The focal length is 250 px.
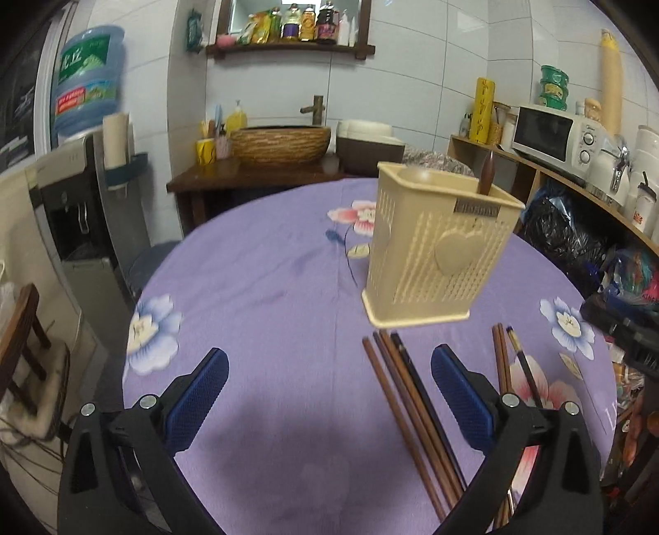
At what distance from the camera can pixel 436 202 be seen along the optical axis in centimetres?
17.5

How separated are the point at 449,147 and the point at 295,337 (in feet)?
4.565

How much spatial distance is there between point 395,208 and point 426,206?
2.5 cm

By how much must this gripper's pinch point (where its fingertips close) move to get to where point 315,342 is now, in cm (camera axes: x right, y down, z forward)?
(-1.4, 2.9, 10.9)

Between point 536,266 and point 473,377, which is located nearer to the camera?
point 473,377

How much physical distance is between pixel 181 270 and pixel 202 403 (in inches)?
11.21

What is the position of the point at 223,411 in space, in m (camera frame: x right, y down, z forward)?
(-0.086, 0.109, 0.170)

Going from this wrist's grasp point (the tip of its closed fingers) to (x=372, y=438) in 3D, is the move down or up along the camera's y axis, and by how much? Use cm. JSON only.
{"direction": "down", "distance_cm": 9.0}

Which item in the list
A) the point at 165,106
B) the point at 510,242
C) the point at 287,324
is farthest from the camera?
the point at 165,106

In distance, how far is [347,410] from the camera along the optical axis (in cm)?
18.5

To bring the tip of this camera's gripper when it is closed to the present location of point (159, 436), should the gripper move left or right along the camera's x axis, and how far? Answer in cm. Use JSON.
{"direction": "left", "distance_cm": 4.7}

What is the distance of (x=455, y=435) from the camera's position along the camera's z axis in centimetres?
16.4

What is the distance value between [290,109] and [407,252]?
112.1 cm

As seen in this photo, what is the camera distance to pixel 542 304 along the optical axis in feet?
1.001

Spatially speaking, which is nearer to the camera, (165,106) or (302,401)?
(302,401)

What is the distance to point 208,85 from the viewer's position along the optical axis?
835 millimetres

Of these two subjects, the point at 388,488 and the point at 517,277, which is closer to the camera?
the point at 388,488

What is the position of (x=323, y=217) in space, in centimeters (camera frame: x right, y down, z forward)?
(-1.2, -10.8, 45.9)

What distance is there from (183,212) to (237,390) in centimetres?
88.6

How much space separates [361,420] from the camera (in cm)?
17.8

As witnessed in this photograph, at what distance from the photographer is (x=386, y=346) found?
0.782ft

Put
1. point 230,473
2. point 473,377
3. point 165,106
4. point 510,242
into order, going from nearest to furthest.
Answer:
point 473,377 < point 230,473 < point 510,242 < point 165,106

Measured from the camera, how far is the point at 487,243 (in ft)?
0.678

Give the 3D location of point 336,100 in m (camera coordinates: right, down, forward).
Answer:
(0.030, -0.833, 0.985)

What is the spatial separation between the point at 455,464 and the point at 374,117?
130.8 centimetres

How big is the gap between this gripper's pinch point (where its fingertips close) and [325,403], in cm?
9.0

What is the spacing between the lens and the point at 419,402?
188mm
